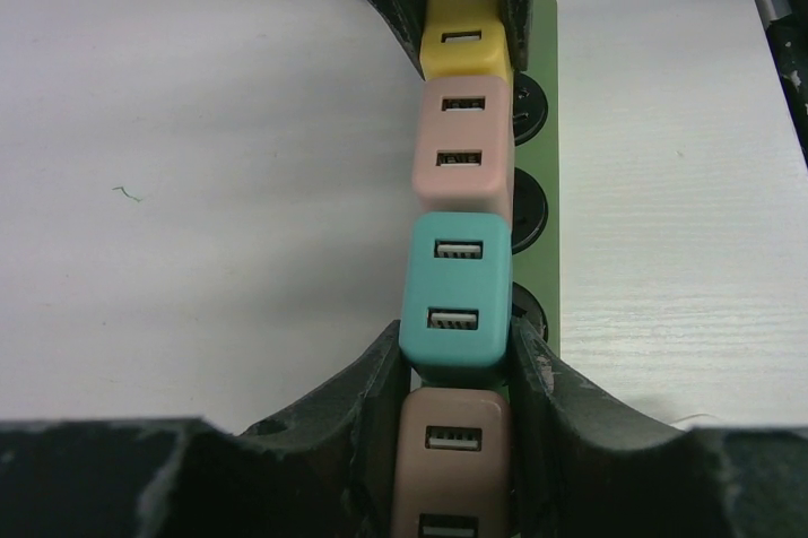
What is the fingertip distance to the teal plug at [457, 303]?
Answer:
About 3.3 centimeters.
